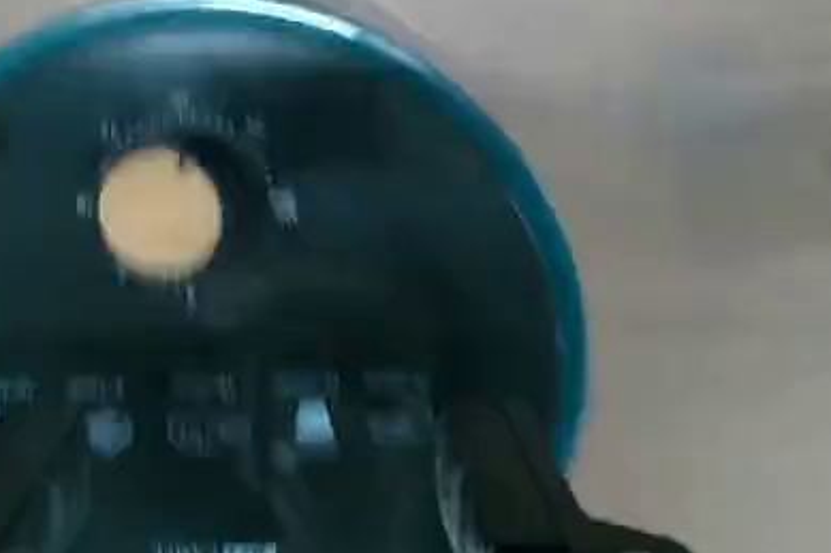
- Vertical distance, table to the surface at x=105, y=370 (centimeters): 26.2
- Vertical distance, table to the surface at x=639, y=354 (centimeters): 0.0
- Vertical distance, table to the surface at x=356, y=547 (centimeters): 26.2
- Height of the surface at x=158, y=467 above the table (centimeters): 26.2
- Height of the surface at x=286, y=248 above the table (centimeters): 26.2
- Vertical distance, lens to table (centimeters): 47.3
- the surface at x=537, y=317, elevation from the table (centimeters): 26.1
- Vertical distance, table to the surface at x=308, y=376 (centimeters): 26.2
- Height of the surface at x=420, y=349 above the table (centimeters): 26.1
